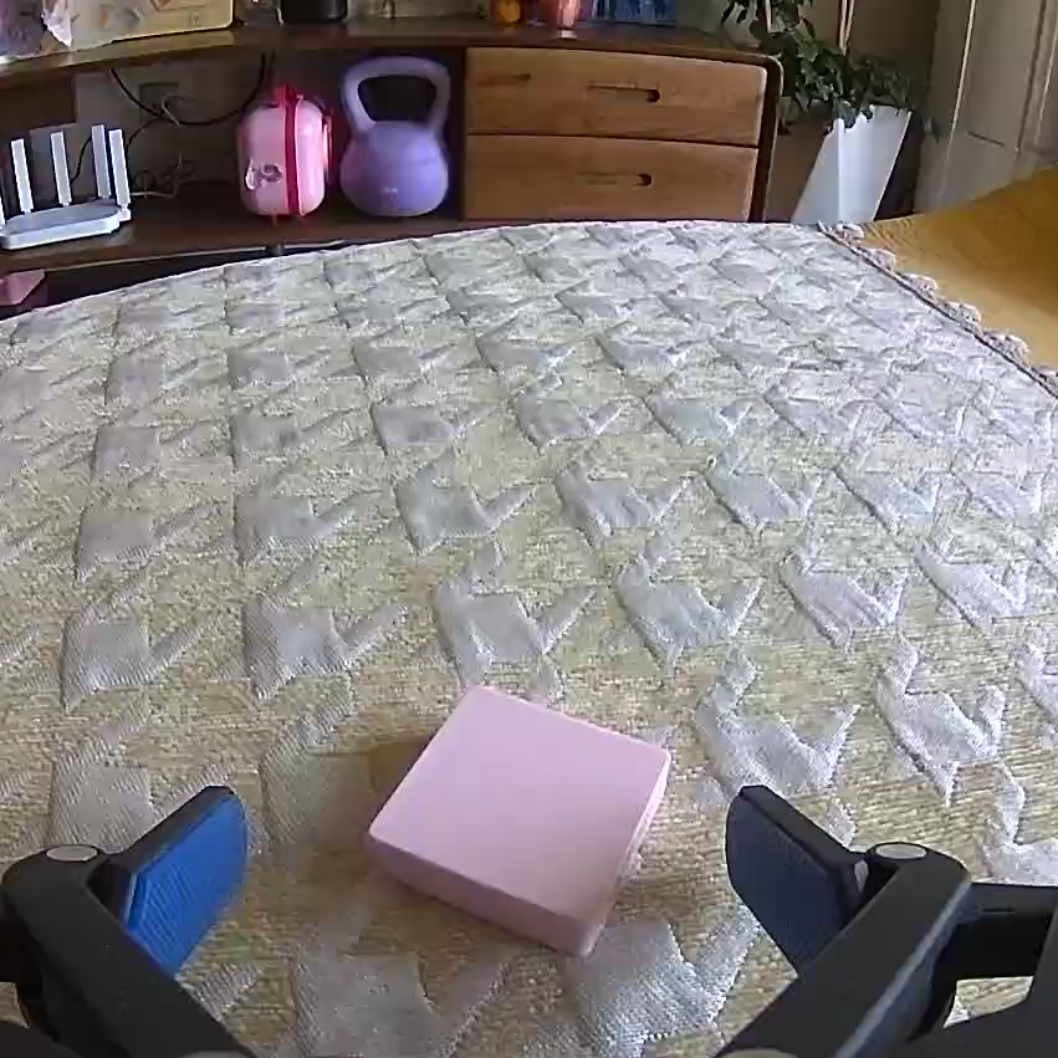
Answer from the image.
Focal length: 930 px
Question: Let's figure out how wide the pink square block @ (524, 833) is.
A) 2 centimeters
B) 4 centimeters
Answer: B)

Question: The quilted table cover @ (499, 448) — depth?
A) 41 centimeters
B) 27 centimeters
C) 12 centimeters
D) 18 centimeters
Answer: B)

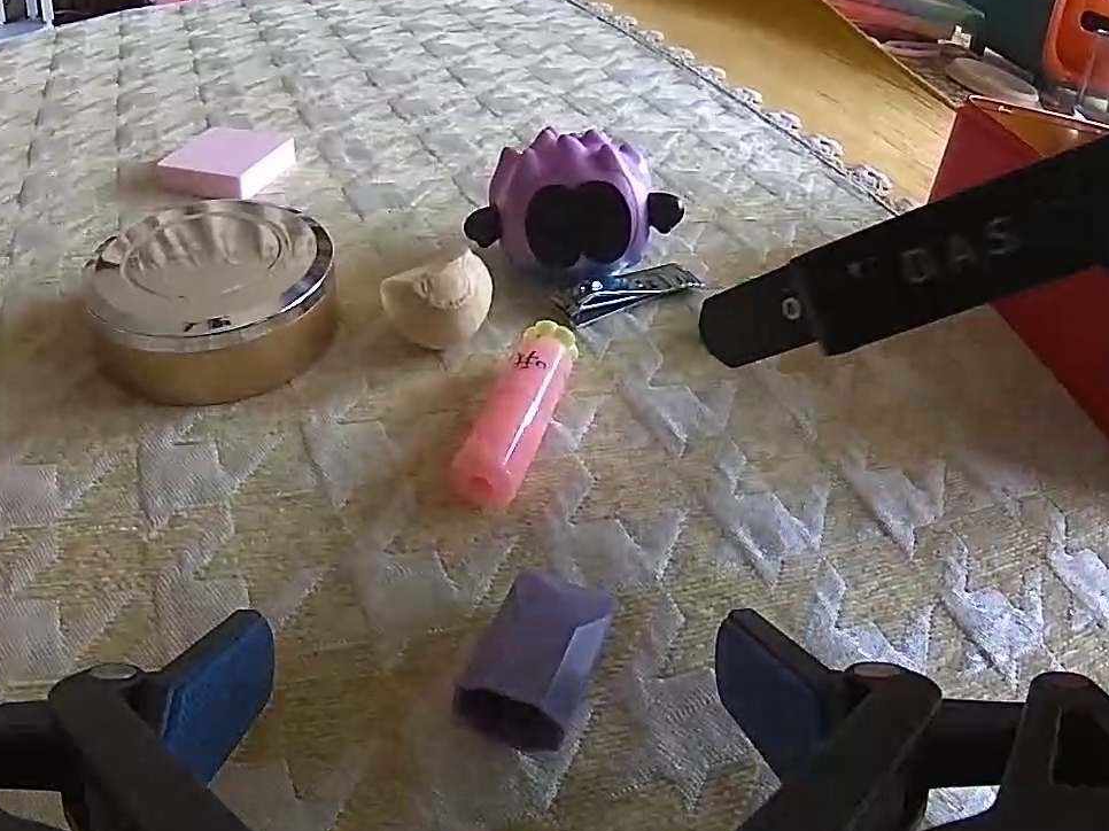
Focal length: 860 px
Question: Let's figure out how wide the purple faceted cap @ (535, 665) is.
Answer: 2 centimeters

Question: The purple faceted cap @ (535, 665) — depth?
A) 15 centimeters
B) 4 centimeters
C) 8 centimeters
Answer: A)

